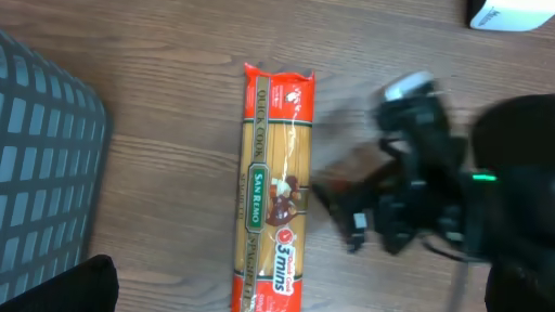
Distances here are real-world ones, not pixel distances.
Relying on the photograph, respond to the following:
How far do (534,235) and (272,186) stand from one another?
280mm

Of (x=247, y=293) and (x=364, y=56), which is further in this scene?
(x=364, y=56)

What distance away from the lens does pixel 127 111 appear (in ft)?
1.50

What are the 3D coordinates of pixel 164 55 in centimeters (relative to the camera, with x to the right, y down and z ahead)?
(-14.5, -12.9, 45.7)

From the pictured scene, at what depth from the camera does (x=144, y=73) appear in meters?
0.46

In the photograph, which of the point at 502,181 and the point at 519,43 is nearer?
the point at 502,181

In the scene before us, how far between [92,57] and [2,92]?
23.4 centimetres

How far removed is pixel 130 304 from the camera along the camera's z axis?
1.471 feet

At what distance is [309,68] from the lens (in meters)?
0.45

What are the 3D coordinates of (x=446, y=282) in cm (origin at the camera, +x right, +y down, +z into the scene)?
(21.3, 15.9, 43.2)

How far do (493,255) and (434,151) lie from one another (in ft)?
0.26

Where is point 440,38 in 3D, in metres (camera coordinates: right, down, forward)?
(0.212, -0.153, 0.442)

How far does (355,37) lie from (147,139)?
0.967ft

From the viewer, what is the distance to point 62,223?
36.2cm

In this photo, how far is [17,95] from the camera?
264 millimetres

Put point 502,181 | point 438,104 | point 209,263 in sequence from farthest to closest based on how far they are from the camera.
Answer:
point 209,263, point 438,104, point 502,181

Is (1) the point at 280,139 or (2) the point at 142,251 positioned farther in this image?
(2) the point at 142,251

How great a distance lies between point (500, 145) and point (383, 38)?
0.991ft

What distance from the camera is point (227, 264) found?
445 millimetres

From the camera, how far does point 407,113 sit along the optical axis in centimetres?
24.7

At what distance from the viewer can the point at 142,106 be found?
1.496ft

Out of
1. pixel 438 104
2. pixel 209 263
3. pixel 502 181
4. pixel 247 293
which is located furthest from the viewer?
pixel 209 263

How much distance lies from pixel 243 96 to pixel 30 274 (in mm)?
282
